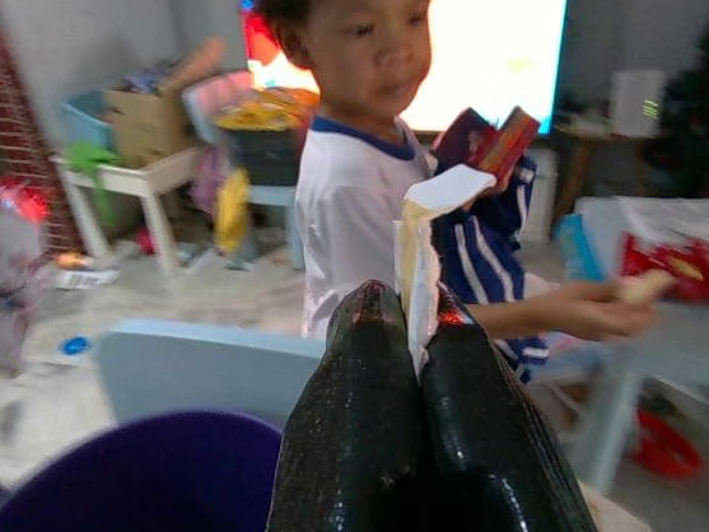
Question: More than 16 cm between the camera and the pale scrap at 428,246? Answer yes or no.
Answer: no

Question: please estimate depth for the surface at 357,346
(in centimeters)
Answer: I'd estimate 6.8 cm.

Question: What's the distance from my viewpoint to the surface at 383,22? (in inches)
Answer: Close to 18.3 in.

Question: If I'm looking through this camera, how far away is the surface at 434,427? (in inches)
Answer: Somewhere near 2.4 in.

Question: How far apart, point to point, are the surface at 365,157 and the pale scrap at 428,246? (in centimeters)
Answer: I'd say 47.8 cm.

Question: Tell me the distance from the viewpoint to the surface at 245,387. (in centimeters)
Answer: Depth: 49.0 cm.

